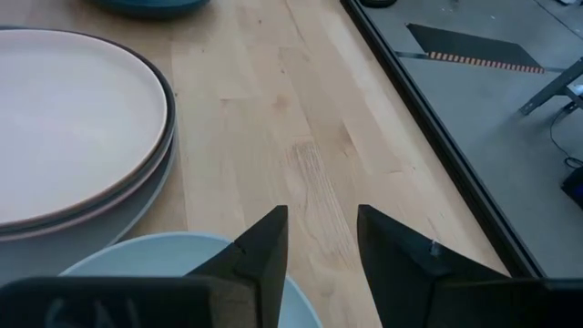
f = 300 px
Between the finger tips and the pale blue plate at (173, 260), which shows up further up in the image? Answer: the finger tips
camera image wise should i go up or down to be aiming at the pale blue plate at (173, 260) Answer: down
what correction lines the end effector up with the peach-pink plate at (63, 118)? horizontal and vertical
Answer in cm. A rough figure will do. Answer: left 19 / up 1
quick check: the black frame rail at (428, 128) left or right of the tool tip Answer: right
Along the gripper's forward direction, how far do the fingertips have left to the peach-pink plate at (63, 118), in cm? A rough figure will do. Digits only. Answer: 14
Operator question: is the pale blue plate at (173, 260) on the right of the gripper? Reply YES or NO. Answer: NO
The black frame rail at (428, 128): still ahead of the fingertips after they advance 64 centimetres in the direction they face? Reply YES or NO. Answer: NO
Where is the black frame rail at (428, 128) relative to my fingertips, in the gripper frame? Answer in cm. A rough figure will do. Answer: right 16 / down 3 / forward 27
